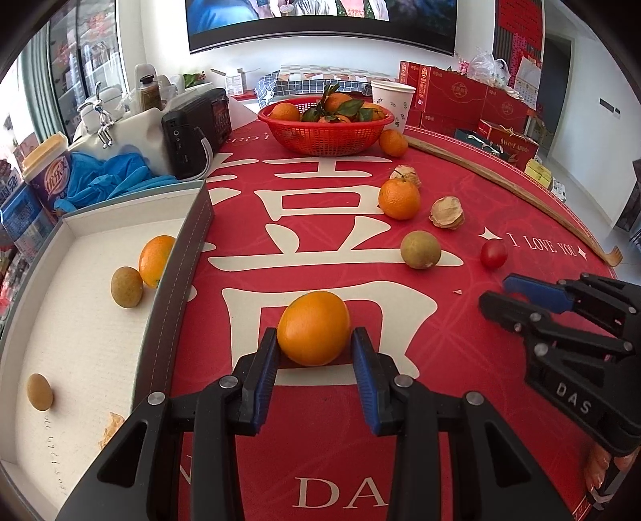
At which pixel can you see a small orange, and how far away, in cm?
(313, 328), 10.3 cm

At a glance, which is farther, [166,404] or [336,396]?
[336,396]

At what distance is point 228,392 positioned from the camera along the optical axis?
0.236 feet

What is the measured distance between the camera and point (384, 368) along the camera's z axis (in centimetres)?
8.8

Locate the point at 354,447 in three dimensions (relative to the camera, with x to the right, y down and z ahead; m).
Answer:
(0.019, 0.081, 0.093)

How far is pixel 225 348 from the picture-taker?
0.412 ft

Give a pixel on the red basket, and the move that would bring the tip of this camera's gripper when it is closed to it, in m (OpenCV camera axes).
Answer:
(324, 136), offset (0.011, -0.178, 0.099)

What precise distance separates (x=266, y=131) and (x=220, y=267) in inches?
11.25

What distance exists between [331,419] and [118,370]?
13.0cm

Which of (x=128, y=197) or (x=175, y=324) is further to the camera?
(x=128, y=197)

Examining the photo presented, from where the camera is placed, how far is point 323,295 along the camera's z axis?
114mm

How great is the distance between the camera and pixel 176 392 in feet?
0.352

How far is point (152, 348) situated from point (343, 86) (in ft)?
5.122

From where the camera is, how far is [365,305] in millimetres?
142

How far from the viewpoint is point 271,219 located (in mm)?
194

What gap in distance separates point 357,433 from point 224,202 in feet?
0.693

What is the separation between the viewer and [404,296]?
0.146 metres

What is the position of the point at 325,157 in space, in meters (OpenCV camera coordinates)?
(0.013, -0.137, 0.268)

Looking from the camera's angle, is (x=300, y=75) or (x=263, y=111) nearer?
(x=263, y=111)
